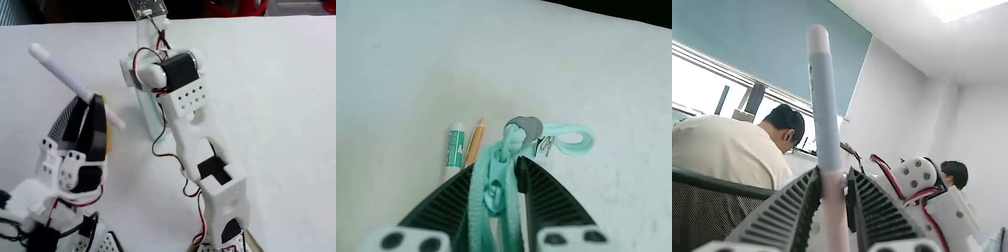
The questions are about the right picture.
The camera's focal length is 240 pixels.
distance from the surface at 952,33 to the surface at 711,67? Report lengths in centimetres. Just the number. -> 262.2
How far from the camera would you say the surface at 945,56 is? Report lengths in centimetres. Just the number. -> 317.6
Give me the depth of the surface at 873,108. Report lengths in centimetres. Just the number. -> 326.3
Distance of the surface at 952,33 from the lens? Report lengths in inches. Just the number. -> 108.3
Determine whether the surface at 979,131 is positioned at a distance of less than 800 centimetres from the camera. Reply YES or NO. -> YES.
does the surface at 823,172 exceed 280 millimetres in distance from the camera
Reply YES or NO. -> NO.
